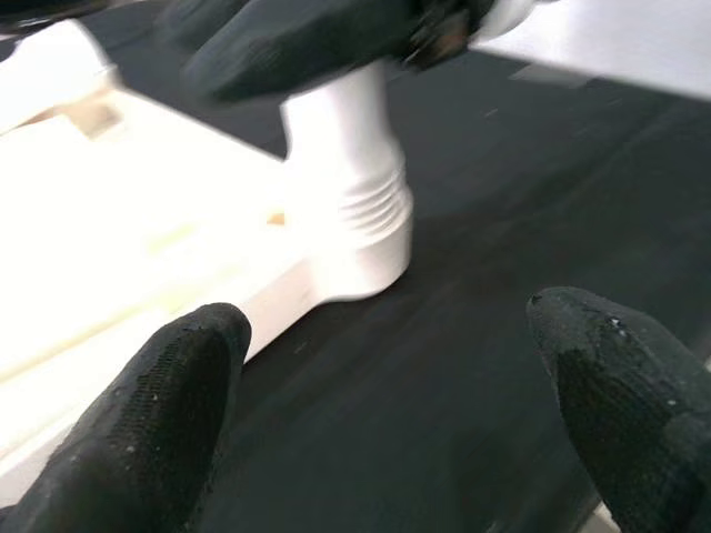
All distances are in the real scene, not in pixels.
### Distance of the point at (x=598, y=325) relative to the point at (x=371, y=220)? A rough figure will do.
148mm

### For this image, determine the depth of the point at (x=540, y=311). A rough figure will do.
95mm

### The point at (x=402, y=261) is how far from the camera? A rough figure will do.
251mm

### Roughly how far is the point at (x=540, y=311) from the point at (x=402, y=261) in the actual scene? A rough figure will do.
158mm

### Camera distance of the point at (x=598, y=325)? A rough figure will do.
75mm

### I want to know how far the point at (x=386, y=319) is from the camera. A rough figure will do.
241mm

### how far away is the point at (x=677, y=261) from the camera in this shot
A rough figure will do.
258mm

